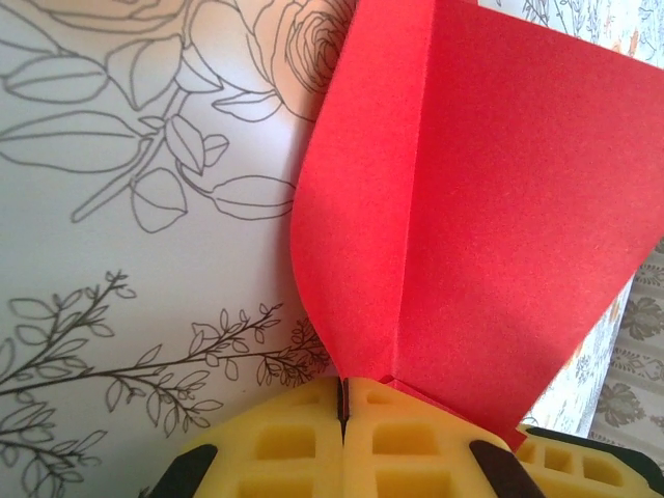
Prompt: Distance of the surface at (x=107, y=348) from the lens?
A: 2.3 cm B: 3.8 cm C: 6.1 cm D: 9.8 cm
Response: C

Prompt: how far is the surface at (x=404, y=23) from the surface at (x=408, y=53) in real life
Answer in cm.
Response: 0.6 cm

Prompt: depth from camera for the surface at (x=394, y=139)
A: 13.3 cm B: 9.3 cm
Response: B

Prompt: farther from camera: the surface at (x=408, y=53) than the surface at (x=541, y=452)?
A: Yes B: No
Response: B

